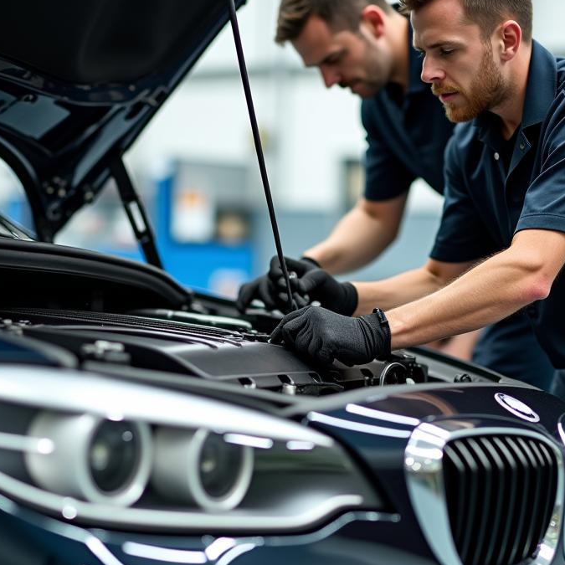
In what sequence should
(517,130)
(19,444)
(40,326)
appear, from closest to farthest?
(19,444) → (40,326) → (517,130)

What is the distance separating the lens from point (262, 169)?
5.98ft

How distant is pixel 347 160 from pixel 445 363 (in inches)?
353

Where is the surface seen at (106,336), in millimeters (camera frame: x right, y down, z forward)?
(-254, 78, 1513)

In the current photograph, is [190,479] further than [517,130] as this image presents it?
No

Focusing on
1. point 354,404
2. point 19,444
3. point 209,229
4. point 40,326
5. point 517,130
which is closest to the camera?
point 19,444

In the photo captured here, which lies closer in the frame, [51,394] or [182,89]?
[51,394]

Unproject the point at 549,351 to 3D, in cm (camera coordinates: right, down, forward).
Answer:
(52, 13, 202)

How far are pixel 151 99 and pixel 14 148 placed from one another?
0.32 m

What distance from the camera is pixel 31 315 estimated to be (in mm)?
1780

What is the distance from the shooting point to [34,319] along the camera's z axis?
5.74ft

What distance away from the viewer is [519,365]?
2.59m

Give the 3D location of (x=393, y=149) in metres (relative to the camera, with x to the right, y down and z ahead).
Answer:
(0.31, -0.37, 2.90)

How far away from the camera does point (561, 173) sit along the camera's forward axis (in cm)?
175

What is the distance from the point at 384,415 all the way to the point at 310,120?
398 inches

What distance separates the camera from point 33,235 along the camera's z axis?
2.39 metres

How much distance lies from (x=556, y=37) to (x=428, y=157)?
6580 mm

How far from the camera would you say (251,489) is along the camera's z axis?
1.13 m

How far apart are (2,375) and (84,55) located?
50.6 inches

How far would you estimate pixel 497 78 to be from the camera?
1.88 m

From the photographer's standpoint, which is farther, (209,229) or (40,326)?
(209,229)

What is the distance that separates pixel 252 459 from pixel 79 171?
4.77 feet

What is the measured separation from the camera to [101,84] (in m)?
2.31
